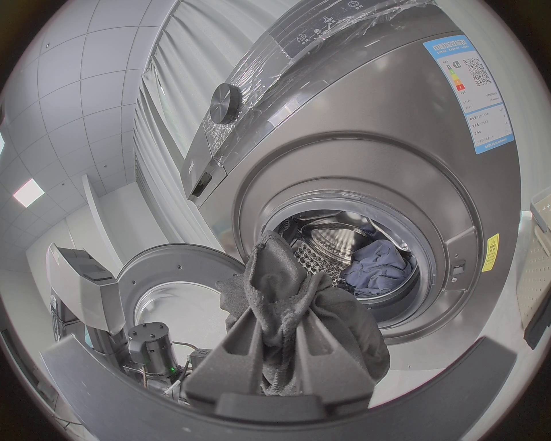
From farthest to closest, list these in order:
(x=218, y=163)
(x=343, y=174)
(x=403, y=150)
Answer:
1. (x=218, y=163)
2. (x=343, y=174)
3. (x=403, y=150)

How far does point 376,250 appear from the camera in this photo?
39.5 cm

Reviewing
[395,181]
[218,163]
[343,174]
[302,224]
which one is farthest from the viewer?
[302,224]

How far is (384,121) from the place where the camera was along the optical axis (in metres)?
0.101

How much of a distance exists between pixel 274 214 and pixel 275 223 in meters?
0.017

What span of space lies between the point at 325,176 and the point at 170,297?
40.1 cm

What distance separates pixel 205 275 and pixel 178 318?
0.473ft

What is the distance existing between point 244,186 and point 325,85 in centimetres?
18.6

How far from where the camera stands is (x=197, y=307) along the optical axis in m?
0.301

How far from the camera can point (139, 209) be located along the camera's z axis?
97.79 inches

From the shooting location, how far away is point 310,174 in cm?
18.1

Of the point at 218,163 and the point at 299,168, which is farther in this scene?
the point at 218,163

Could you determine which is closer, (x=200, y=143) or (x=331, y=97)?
(x=331, y=97)

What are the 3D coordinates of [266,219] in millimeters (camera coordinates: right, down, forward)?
(-15, -1, 257)

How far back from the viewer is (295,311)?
70 mm

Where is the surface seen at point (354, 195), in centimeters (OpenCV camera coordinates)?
(9.0, -2.7, 15.7)

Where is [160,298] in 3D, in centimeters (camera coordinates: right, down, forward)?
(-27.2, 18.7, 27.3)

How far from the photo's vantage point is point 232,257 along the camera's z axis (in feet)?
1.142

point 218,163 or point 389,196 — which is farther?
point 218,163

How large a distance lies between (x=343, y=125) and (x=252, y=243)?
279 millimetres

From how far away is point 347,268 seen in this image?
1.580ft

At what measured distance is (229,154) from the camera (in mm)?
221

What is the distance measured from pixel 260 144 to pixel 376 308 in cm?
40.4
